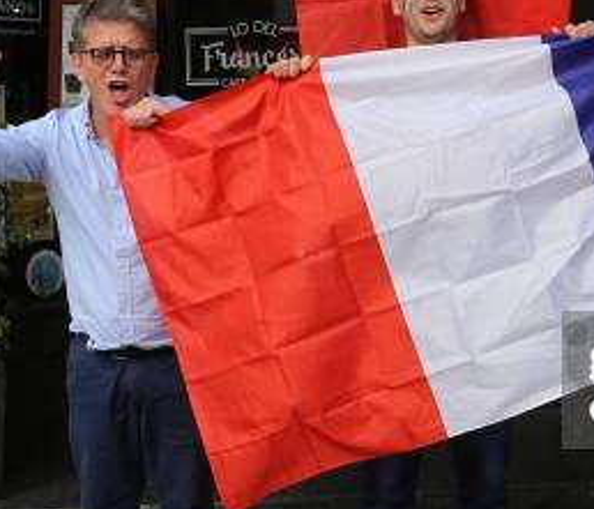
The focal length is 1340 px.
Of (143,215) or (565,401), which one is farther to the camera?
(565,401)

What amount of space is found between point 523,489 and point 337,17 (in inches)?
85.1

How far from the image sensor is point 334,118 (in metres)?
3.86

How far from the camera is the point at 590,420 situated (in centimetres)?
600

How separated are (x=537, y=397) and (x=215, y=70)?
3.14 metres

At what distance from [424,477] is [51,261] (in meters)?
2.16

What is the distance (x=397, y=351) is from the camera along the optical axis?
3793 mm

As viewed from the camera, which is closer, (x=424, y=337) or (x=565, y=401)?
(x=424, y=337)

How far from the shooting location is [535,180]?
3809mm

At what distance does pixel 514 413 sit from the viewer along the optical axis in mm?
3808

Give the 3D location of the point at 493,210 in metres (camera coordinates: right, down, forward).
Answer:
(0.56, -0.12, 3.81)

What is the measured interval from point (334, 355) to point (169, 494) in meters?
0.72

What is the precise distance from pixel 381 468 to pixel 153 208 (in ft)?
3.40

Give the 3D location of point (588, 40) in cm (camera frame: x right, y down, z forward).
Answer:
(85, -63, 383)

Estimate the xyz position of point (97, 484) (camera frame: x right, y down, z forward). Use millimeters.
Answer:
(-586, 682, 4105)

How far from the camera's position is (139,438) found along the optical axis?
13.6 feet

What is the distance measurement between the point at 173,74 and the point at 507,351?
123 inches

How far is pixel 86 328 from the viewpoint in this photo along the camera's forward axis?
404 centimetres

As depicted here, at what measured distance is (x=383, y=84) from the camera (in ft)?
12.7

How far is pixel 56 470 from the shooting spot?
230 inches

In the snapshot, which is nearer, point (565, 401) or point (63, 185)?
point (63, 185)
